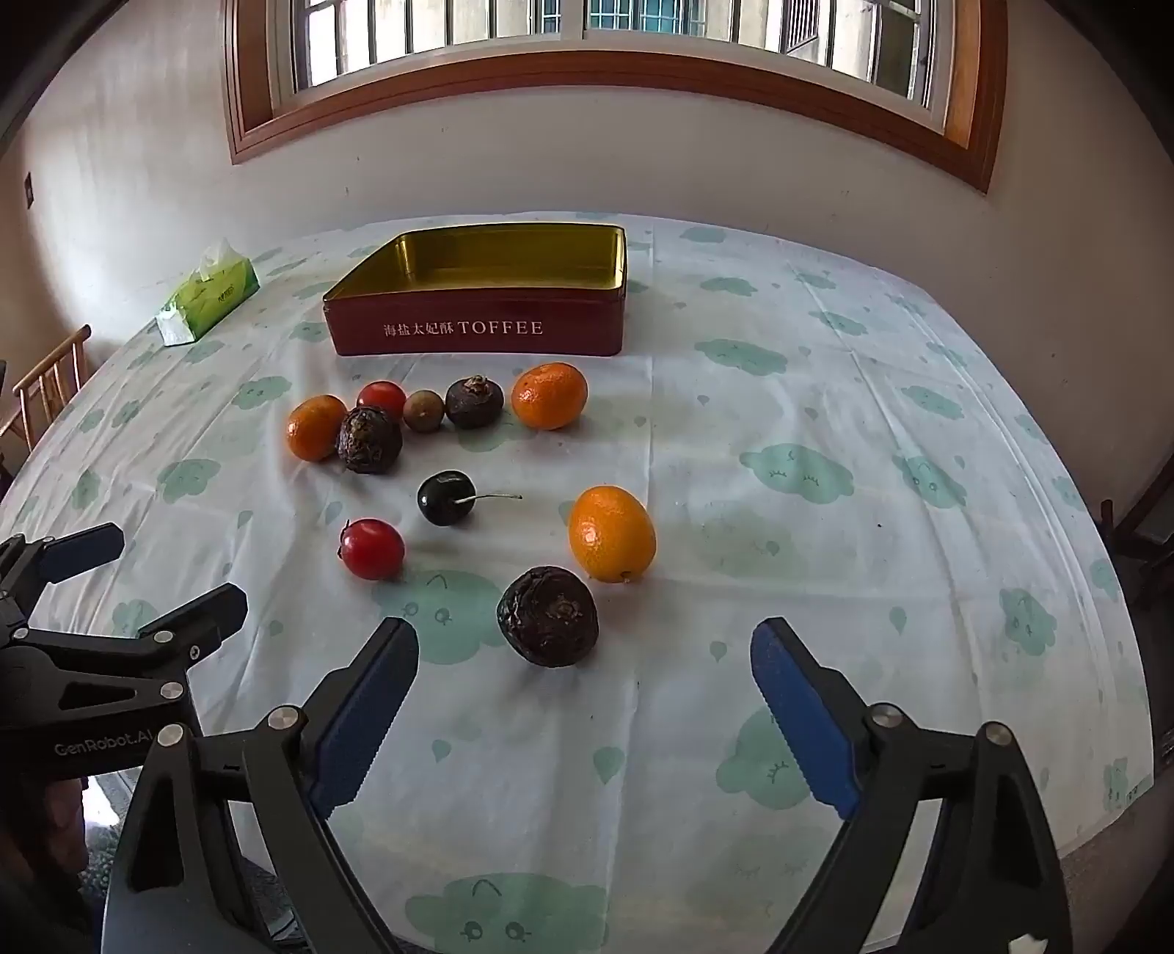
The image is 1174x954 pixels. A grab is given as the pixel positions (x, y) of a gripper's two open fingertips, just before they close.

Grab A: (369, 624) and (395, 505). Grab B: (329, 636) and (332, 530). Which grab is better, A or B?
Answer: A

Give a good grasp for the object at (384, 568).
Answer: [[360, 616], [382, 511]]

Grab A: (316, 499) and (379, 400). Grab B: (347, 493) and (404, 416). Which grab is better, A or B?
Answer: B

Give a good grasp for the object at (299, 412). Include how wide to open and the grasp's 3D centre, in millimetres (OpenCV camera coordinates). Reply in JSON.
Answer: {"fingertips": [[296, 486], [351, 402]], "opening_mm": 74, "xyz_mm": [-157, -35, 240]}

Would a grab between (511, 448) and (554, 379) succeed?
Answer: Yes

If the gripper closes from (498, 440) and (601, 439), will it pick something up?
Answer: No

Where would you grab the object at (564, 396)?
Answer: [[479, 417], [618, 402]]

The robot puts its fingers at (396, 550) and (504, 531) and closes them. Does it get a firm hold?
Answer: No

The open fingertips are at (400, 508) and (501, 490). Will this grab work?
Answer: Yes

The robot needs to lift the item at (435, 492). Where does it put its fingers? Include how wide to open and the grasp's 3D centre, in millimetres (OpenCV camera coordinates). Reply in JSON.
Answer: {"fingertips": [[406, 518], [493, 493]], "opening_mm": 45, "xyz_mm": [-66, 4, 213]}

